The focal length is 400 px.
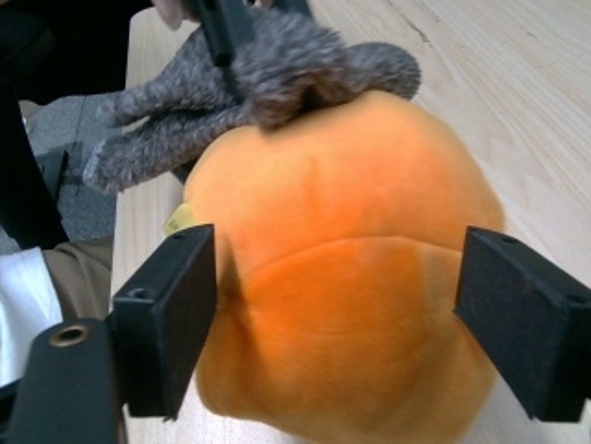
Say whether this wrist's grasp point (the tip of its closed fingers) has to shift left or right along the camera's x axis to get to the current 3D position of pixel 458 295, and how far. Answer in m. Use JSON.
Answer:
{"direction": "right", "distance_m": 0.030}

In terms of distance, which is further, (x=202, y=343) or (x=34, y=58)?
(x=34, y=58)

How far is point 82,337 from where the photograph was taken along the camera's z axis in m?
0.06

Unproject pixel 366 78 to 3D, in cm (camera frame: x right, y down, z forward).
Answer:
(2.6, -5.2, 14.6)

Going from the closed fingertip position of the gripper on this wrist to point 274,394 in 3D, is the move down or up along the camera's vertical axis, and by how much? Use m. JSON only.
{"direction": "down", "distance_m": 0.042}

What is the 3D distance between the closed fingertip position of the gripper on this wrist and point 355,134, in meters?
0.04

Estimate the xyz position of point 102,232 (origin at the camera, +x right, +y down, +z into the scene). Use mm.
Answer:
(-547, 29, 1141)

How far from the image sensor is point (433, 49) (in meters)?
0.34

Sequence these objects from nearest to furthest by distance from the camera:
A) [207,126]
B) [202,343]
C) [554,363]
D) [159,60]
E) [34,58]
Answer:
1. [554,363]
2. [202,343]
3. [207,126]
4. [34,58]
5. [159,60]

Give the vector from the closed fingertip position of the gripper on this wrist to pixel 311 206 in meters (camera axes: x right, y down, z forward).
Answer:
(-0.005, -0.011, 0.003)

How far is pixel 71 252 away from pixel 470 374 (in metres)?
0.34

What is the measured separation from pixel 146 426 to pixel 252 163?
0.13 metres

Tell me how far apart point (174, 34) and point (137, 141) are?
0.29 m

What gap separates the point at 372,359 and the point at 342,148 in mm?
62

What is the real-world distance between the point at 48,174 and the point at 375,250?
57.02 inches

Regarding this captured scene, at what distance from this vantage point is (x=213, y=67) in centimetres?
14.7

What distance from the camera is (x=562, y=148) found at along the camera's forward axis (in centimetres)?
24.8

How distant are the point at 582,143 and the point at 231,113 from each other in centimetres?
22.7

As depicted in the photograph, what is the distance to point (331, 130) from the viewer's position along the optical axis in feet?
0.42

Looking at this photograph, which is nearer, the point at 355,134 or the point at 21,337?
the point at 355,134

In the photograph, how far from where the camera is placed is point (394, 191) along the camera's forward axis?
0.12m

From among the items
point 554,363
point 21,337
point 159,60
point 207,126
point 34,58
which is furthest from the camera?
point 159,60

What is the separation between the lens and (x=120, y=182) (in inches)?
6.66

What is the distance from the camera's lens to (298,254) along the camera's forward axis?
0.11 m

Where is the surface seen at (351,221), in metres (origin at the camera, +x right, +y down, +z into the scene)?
(0.016, 0.000, 0.111)

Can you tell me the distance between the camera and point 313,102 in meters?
0.14

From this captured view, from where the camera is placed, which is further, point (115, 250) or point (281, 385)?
point (115, 250)
